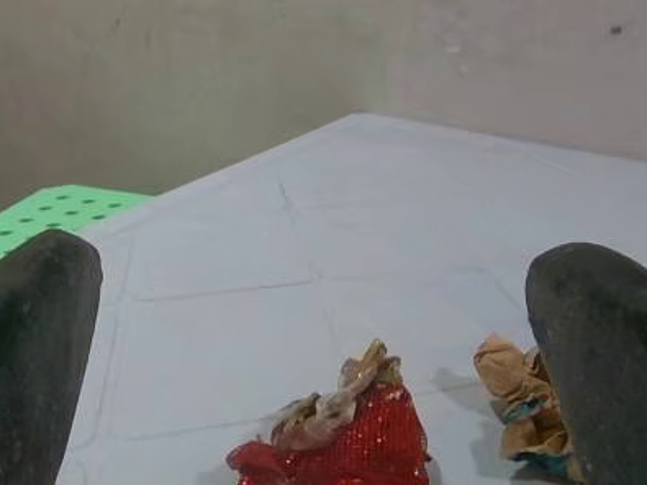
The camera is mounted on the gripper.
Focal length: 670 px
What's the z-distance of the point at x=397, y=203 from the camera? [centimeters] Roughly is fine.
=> 53 centimeters
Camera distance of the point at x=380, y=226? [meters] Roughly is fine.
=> 0.48 meters
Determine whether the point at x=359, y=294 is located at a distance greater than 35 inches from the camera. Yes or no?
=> no
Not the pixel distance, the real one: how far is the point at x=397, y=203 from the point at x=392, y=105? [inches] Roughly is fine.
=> 13 inches
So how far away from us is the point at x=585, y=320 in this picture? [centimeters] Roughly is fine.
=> 9 centimeters
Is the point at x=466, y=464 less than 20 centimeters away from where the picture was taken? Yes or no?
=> no
